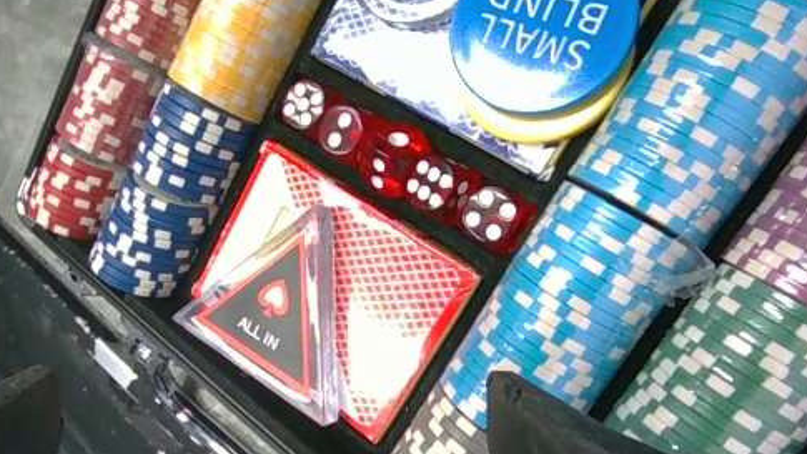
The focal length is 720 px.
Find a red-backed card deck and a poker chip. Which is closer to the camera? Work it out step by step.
Red-backed card deck: at (405, 285), depth ≈ 22.9 cm
Poker chip: at (776, 7), depth ≈ 16.1 cm
Compare the depths: 16.1 < 22.9
Closer: poker chip
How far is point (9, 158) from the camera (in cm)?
37.2
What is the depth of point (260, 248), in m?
0.247
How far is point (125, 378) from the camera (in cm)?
32.8
